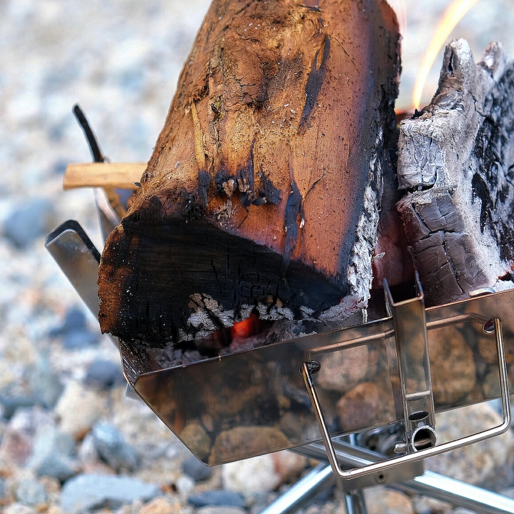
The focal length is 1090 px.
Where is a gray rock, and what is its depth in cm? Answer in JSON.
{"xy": [104, 492], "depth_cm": 69.1}
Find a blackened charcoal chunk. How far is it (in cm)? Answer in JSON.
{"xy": [481, 179], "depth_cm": 54.0}
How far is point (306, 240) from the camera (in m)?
0.476
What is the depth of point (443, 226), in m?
0.511
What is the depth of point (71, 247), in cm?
53.2
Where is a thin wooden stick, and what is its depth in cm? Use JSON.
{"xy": [104, 175], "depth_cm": 58.9}
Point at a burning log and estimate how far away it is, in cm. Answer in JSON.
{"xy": [262, 164], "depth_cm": 48.7}
